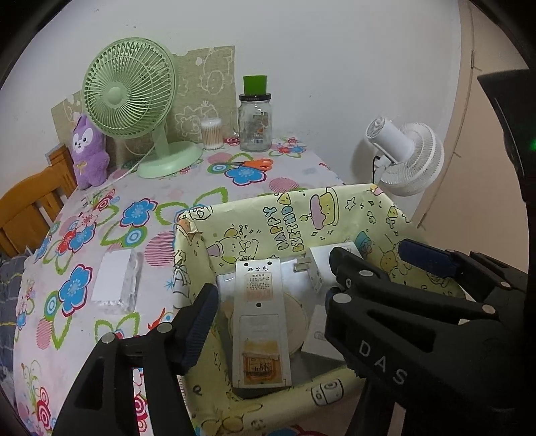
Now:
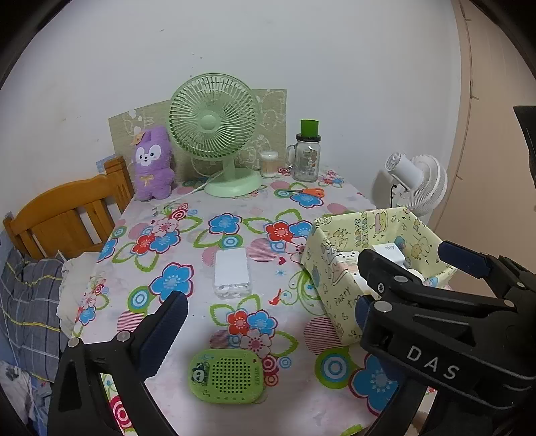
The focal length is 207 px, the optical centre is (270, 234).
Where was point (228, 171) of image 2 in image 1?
[159, 147]
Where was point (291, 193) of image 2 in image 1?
[229, 167]
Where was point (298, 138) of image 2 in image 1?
[242, 98]
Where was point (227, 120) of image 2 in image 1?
[135, 90]
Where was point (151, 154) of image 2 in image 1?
[84, 139]
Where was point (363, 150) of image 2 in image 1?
[339, 114]
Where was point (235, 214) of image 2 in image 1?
[152, 199]
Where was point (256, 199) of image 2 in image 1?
[183, 178]
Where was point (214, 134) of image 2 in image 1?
[123, 107]
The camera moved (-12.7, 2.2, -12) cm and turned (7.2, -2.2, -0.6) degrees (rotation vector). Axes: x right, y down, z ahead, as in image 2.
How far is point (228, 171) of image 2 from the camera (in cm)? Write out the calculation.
In image 1: (159, 147)
Lens distortion: too large to triangulate
Estimated depth ≈ 55.9 cm
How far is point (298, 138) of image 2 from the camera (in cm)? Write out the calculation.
In image 1: (242, 98)
Lens distortion: too large to triangulate
Estimated depth ≈ 54.1 cm
